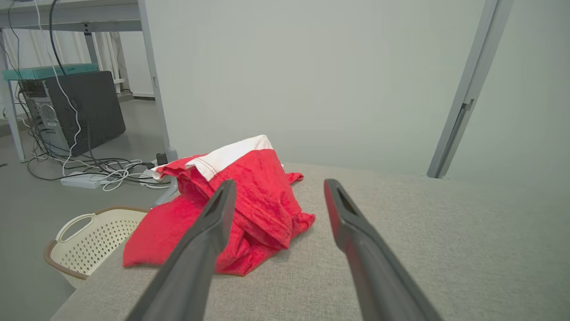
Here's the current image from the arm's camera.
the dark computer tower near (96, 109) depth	1.325m
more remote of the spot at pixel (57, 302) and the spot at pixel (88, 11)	the spot at pixel (88, 11)
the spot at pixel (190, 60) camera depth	0.736m
